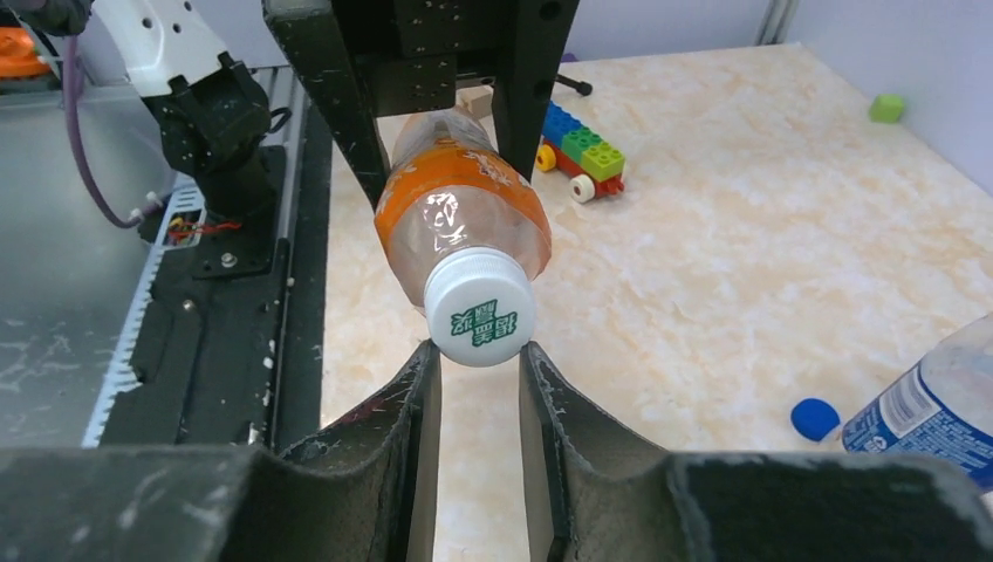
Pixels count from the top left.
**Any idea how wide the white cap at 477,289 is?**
Best guess: 3.0 cm.

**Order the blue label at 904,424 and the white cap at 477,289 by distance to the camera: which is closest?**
I'd say the white cap.

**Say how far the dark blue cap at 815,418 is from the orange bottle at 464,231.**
The distance is about 34.2 cm.

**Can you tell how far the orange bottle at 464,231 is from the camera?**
Looks like 15.4 cm.

